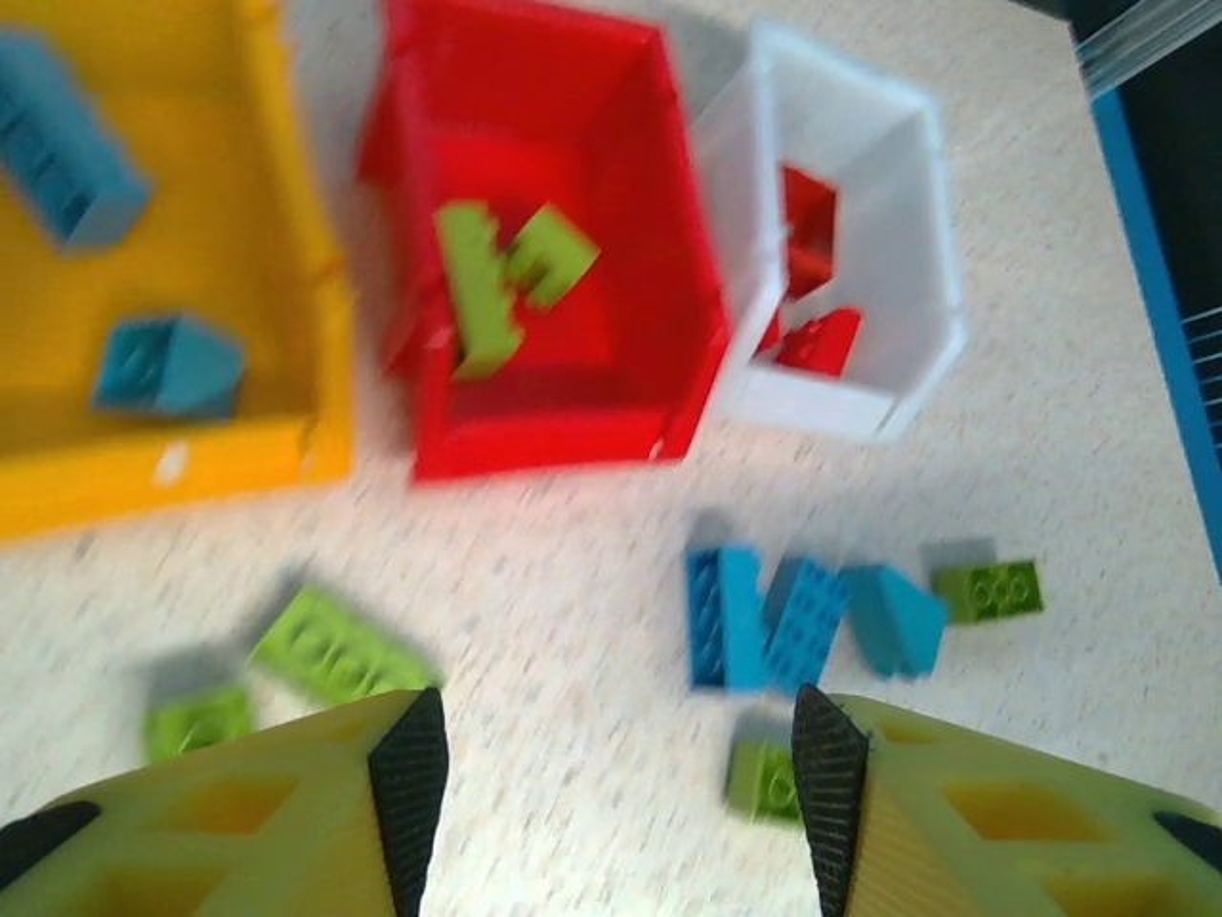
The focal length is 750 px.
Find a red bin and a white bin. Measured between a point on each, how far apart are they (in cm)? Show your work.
Red bin: pixel (556, 440), depth ≈ 28.9 cm
White bin: pixel (841, 405), depth ≈ 36.1 cm
Gap across the image ≈ 13.4 cm
Depth gap = 36.1 - 28.9 = 7.2 cm
Straight-line distance = √(gap across the image² + depth gap²) = √(13.4² + 7.2²) = 15.2 cm
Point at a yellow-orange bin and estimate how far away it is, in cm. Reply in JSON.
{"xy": [174, 465], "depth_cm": 22.8}
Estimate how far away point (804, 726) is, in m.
0.090
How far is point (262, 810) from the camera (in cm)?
6.9
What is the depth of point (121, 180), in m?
0.246
